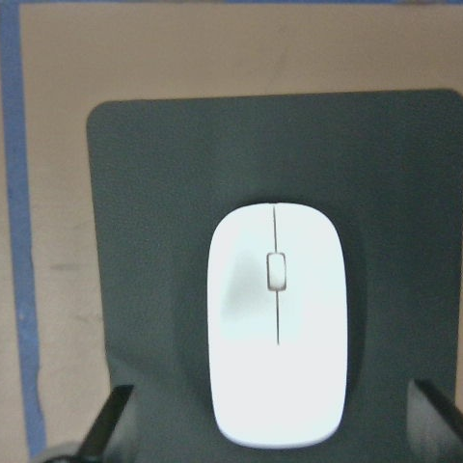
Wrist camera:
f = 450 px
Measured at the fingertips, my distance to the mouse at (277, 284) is four centimetres.
